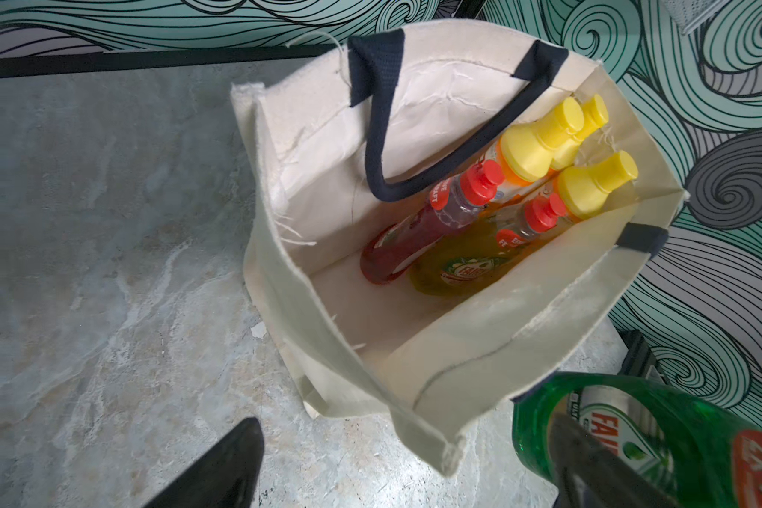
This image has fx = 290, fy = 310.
Nudge the green bottle @ (617, 403) a little leftward in the picture: are the red cap @ (480, 180) and the green bottle @ (617, 403) then closer together or further apart?
A. further apart
B. closer together
Answer: B. closer together
Suppose I rotate this shot 90° counterclockwise to make it portrait. Will the red cap @ (480, 180) sit higher or lower in the frame than the green bottle @ (617, 403)?
A. higher
B. lower
Answer: B. lower
If the image is covered over from the bottom upward, is the green bottle @ (617, 403) hidden before the red cap @ (480, 180)?
A. no
B. yes
Answer: B. yes
After mirroring the image left-to-right, which would appear higher, the green bottle @ (617, 403) or the red bottle @ (458, 198)?
A. the green bottle
B. the red bottle
Answer: B. the red bottle
